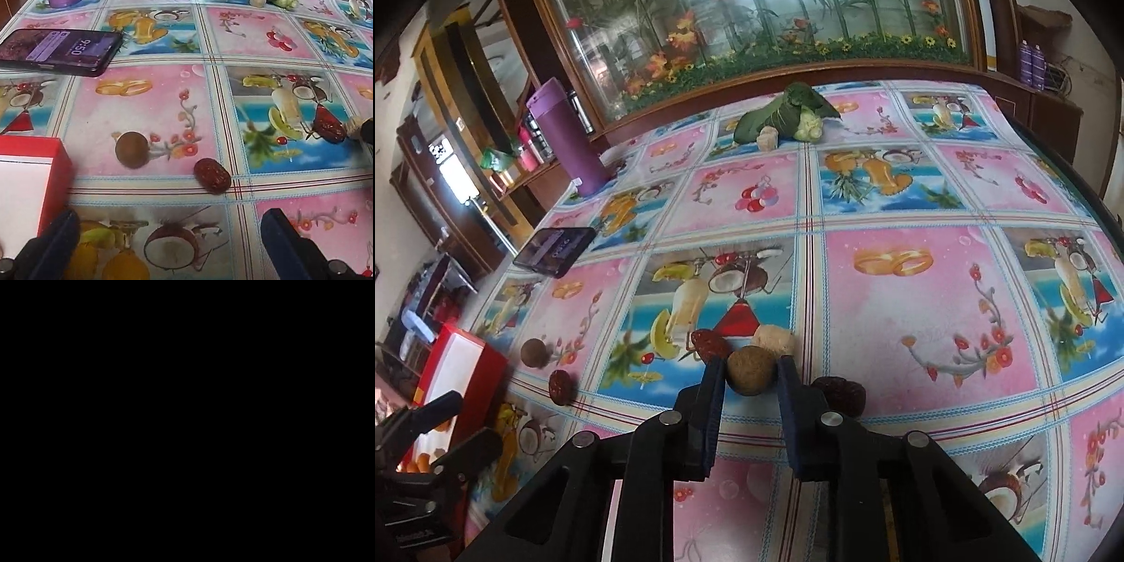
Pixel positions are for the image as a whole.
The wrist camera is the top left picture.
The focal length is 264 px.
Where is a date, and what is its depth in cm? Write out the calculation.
Pixel: (212, 177)
Opposite edges: (197, 161), (226, 190)
Size in pixels = √((226 − 197)² + (190 − 161)²) = 41 px
True size ≈ 2.8 cm
Depth = focal length × true size ÷ size in pixels = 264 × 2.8 ÷ 41 = 18.0 cm
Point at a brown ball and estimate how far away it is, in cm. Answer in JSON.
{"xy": [132, 150], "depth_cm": 18.0}
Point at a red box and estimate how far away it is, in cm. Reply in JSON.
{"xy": [54, 183], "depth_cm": 14.3}
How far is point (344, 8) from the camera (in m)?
0.404
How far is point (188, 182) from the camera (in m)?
0.184
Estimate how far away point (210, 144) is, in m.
0.204
